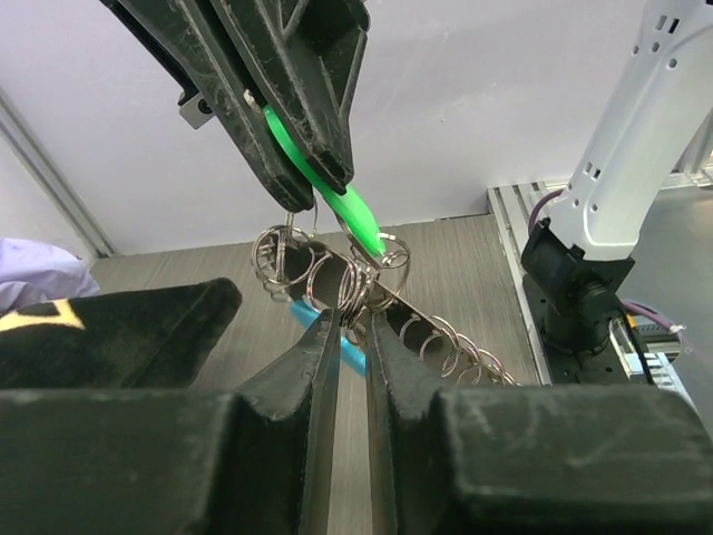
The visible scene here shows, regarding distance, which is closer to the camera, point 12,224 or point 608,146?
point 608,146

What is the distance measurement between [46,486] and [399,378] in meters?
0.064

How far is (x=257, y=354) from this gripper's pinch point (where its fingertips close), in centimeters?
43.8

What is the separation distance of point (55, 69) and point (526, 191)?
0.735 metres

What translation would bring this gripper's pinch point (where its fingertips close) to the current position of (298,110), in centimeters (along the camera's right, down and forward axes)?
(-1.0, -4.9, -6.1)

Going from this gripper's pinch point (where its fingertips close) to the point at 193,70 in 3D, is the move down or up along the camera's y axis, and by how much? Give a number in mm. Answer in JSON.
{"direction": "up", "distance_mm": 61}

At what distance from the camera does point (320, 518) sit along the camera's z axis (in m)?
0.082

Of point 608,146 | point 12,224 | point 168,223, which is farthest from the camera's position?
point 168,223

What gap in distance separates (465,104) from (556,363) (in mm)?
387

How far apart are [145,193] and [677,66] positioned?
75.6 centimetres

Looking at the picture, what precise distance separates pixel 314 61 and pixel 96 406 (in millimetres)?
112

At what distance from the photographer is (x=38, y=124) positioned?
68.6 centimetres

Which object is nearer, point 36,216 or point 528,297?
point 528,297

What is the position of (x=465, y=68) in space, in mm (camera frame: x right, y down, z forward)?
(150, -278, 601)

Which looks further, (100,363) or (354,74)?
(100,363)

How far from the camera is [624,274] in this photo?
1.238 feet

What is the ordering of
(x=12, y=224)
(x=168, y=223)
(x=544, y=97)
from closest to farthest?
1. (x=544, y=97)
2. (x=12, y=224)
3. (x=168, y=223)

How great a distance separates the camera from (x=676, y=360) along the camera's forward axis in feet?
1.452

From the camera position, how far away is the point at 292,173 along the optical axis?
95mm

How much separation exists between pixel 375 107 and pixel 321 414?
62.9 centimetres

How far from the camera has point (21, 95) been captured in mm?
656

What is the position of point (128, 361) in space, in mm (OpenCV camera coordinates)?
(-203, 82, 385)

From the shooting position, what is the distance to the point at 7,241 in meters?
0.547

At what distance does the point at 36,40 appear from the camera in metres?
0.603

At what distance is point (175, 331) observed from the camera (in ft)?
1.382

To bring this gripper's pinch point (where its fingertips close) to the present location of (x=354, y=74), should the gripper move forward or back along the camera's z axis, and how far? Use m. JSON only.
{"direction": "back", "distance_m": 0.019}

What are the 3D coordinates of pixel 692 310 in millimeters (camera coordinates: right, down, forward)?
(374, 46, 481)
